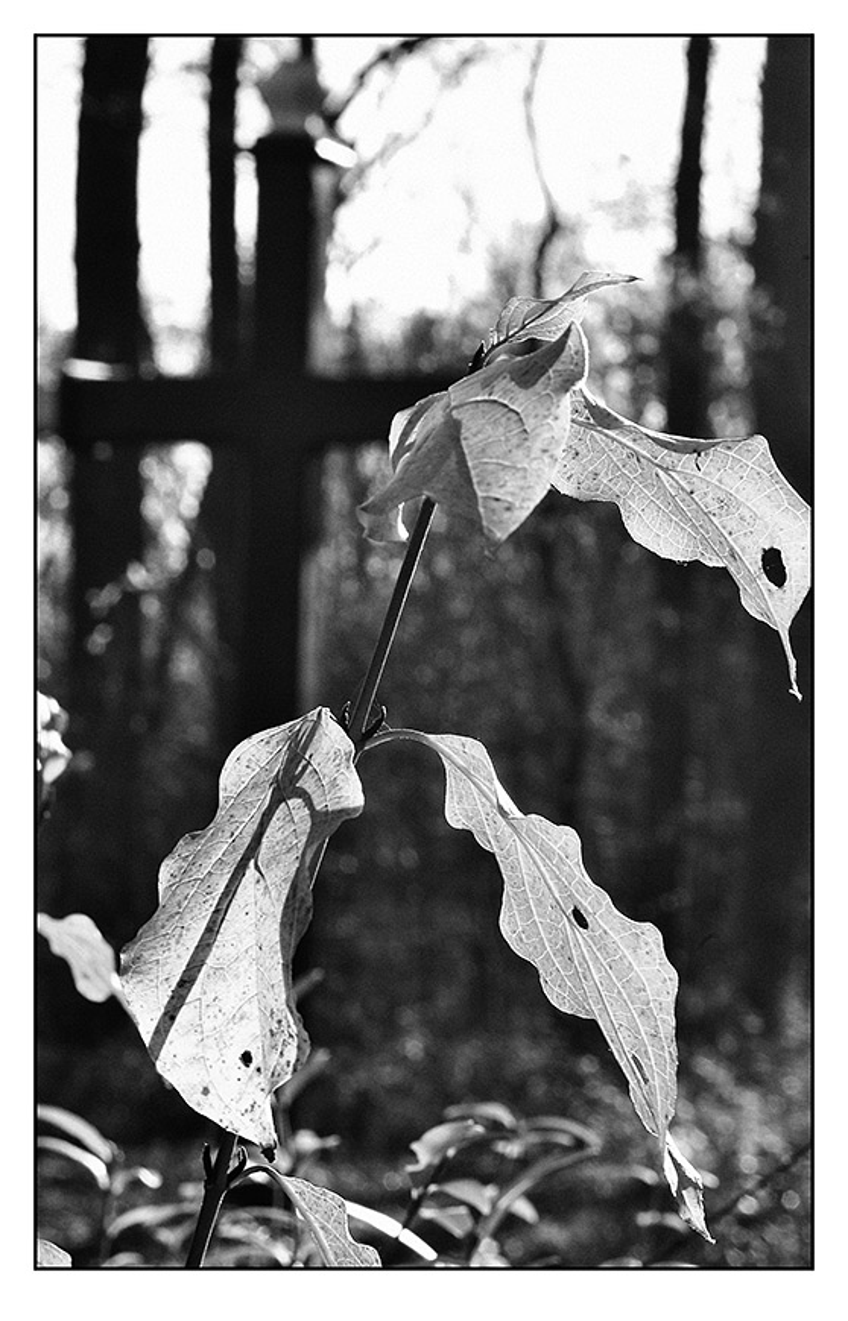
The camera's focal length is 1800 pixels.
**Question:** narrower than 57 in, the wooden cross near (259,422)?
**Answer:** yes

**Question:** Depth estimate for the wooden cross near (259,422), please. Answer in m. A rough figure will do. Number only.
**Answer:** 2.85

